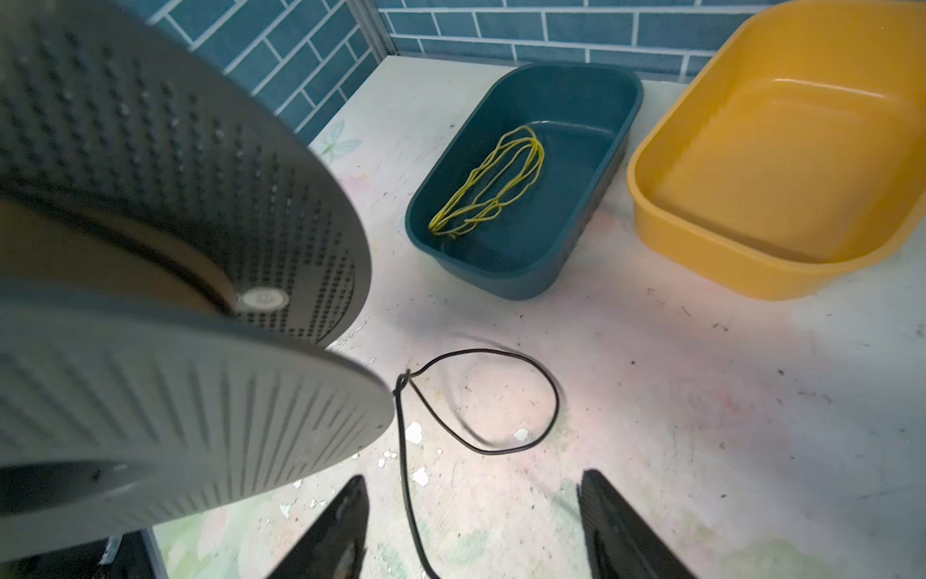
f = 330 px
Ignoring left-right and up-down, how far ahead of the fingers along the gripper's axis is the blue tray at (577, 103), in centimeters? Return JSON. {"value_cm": 35.7}
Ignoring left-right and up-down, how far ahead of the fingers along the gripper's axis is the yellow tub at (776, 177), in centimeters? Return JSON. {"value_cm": 23.9}
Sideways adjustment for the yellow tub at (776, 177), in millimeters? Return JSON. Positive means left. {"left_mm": -273}
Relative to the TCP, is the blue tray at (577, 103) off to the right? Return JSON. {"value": true}
